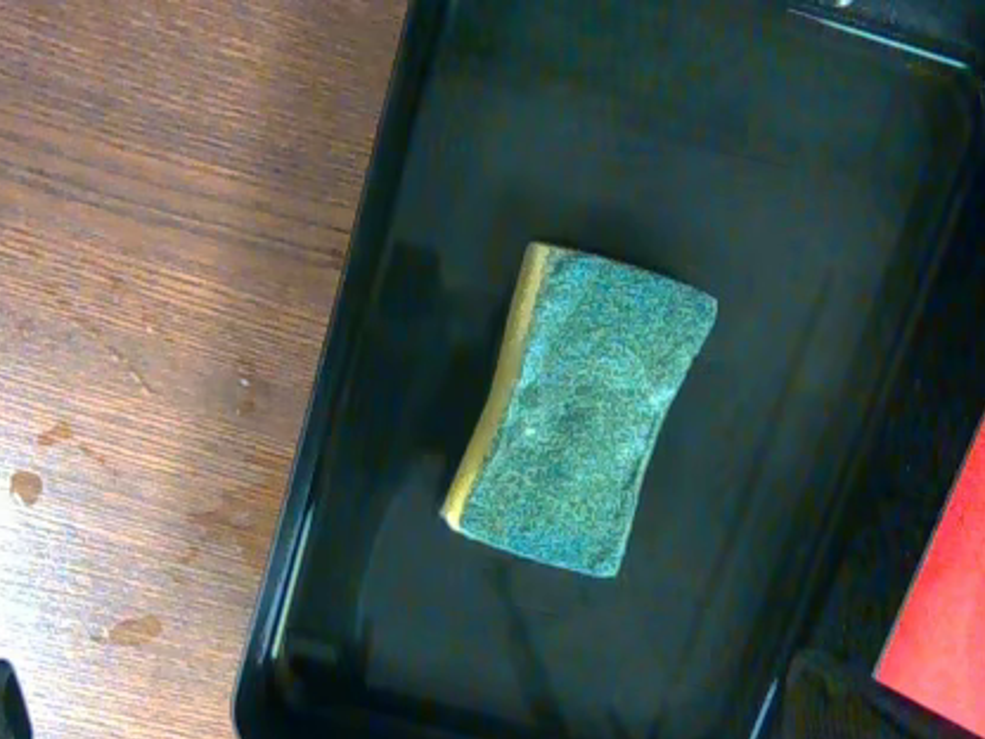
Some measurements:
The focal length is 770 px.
### From the camera's view, if a tape measure were pulled out from the green sponge to reach the gripper, which way would it extend, left or right?
Left

### Annotating this image, I draw a line starting at the green sponge and ending at the gripper. Does it head right or left?
Left

### Would the black tray @ [820, 157] have to move leftward in the picture to reach its centre?
Yes

